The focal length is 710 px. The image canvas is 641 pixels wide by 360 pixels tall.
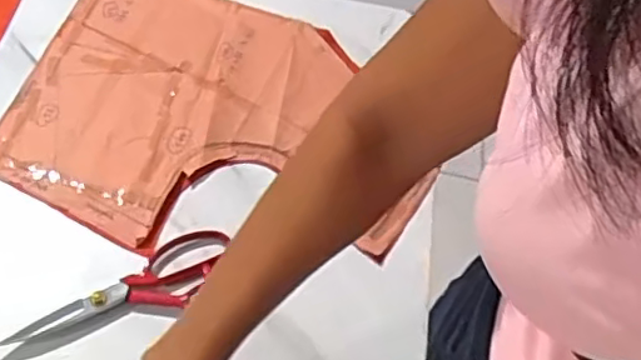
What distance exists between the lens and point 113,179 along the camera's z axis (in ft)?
2.118

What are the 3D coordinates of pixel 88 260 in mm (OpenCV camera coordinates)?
(-200, 70, 597)

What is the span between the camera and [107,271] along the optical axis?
23.32 inches

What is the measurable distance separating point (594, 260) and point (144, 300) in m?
0.430

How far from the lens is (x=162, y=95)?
0.708 meters

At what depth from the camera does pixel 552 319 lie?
0.835 ft

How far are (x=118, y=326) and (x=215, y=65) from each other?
293 mm

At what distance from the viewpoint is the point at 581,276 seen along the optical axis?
23.5 cm

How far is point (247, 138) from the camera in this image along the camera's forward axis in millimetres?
689

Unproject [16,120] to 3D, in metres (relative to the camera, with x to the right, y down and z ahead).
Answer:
(-0.296, -0.057, 0.657)

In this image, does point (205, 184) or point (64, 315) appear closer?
point (64, 315)

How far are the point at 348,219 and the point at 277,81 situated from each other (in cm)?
30.8

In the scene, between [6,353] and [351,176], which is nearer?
[351,176]

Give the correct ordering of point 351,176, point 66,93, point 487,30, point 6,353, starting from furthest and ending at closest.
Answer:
point 66,93 → point 6,353 → point 351,176 → point 487,30

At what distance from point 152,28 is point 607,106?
62.4 centimetres

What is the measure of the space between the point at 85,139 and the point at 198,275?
0.178 m

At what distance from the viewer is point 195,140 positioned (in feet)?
2.227

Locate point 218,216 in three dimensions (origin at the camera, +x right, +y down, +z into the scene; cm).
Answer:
(-9.4, 3.4, 65.0)

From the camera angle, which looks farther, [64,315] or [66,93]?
[66,93]

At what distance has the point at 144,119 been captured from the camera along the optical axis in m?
0.683

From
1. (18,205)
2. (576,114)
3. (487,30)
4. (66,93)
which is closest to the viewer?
(576,114)

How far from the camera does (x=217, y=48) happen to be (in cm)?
74.4
